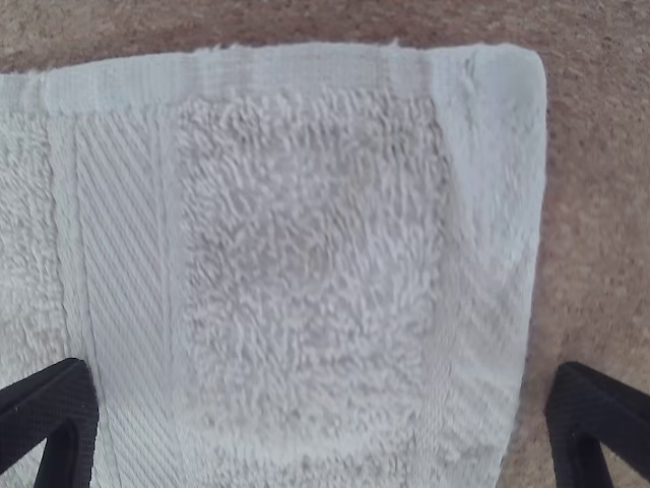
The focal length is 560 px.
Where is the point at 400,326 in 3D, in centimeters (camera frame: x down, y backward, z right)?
(1.2, -9.6, 1.2)

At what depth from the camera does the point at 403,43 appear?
0.082 metres

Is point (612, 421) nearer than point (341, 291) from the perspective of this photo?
Yes

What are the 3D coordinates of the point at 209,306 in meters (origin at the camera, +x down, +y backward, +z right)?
(0.009, -0.096, -0.022)

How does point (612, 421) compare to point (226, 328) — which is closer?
point (612, 421)

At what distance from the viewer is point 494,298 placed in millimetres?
95

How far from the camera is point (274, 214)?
0.091m

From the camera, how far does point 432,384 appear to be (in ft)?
0.327

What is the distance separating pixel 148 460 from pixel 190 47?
0.084 meters

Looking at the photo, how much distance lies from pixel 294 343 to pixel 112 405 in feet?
0.140

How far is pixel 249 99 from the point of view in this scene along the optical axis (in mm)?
88

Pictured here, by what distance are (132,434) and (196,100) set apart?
6.9cm

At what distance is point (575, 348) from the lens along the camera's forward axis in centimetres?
9.8

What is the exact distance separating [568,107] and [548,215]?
0.062 ft

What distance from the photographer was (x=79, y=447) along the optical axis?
0.088 m

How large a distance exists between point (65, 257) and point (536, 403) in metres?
0.097

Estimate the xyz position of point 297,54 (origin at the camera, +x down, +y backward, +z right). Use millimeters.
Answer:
(-32, -83, -6)

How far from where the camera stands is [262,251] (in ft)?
0.304

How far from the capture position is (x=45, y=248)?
9.8cm

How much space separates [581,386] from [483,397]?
0.021 metres
